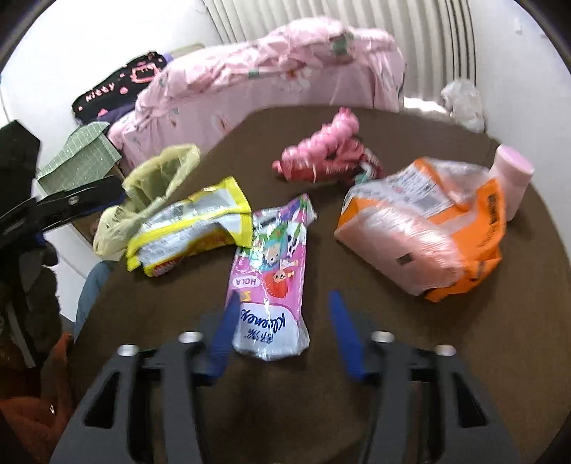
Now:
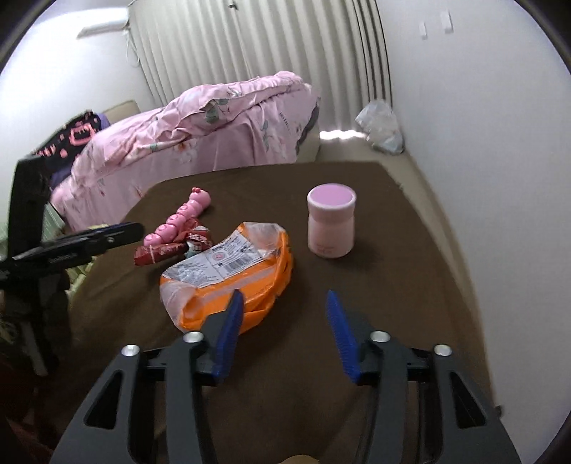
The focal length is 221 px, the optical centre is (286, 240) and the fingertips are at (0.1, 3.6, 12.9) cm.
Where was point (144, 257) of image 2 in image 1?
[304, 170]
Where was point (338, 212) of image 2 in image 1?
[524, 176]
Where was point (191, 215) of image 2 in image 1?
[343, 137]
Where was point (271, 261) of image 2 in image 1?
[463, 207]
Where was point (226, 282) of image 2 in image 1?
[432, 220]
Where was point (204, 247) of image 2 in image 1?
[378, 175]
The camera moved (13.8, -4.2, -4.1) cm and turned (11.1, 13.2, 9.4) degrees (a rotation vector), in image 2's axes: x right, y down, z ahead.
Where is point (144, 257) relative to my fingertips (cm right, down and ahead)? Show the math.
Same point in image 1: (304, 170)
Lens distortion: too large to triangulate
Depth by eye: about 23.1 cm
Right of the camera: about -17.4 cm
Down from the camera: about 2.1 cm
From the fingertips = (right, down, depth) - fingertips = (-17.4, 2.1, 23.1) - (0.1, 3.6, 12.9) = (-17.5, -1.5, 10.2) cm
Between the fingers? no
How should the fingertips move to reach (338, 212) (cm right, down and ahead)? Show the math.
Same point in image 1: (524, 176)
Lens distortion: too large to triangulate
Depth by eye: about 20.8 cm
Right of the camera = (x - centre x) * depth / focal length = (338 - 286) * 20.8 / 221 = 4.9 cm
Down from the camera = (y - centre y) * depth / focal length = (212 - 240) * 20.8 / 221 = -2.6 cm
From the fingertips = (right, down, depth) - fingertips = (4.9, -2.6, 20.8) - (0.1, 3.6, 12.9) = (4.8, -6.2, 7.9) cm
Between the fingers? no
